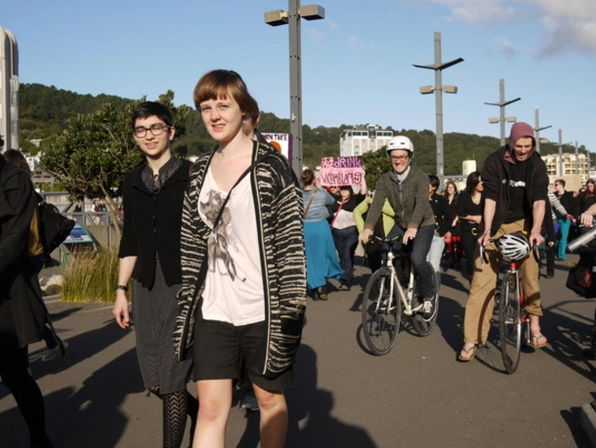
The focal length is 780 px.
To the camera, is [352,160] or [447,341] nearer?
[447,341]

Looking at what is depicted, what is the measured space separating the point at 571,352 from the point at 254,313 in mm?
5084

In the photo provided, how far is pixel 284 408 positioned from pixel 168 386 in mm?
713

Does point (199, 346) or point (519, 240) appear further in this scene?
point (519, 240)

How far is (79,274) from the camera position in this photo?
39.1ft

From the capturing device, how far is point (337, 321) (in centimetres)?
997

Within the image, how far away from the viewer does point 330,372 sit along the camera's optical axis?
6.95 metres

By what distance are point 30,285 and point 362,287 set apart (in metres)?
9.85

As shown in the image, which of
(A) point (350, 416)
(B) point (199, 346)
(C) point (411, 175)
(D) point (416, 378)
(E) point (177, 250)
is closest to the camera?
(B) point (199, 346)

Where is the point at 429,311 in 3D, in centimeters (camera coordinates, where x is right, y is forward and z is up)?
(144, 859, -96)

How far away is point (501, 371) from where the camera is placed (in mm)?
6869

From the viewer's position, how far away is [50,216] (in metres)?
4.94

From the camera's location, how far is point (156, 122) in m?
4.33

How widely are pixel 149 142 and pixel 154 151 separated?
0.06 m

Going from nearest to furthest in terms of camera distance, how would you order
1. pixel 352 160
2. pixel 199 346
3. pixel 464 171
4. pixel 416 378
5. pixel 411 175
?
1. pixel 199 346
2. pixel 416 378
3. pixel 411 175
4. pixel 352 160
5. pixel 464 171

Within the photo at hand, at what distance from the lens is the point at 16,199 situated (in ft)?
14.4

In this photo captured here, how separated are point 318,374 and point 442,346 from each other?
1.79m

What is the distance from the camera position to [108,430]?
17.5 feet

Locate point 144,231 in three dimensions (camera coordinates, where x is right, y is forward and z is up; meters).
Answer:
(-0.83, 4.27, -0.04)

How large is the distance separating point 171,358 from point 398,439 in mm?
1717

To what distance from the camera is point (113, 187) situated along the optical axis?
2521 centimetres

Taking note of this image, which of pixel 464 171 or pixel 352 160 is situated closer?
pixel 352 160

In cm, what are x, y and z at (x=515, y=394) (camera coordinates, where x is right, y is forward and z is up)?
(169, 608, -132)
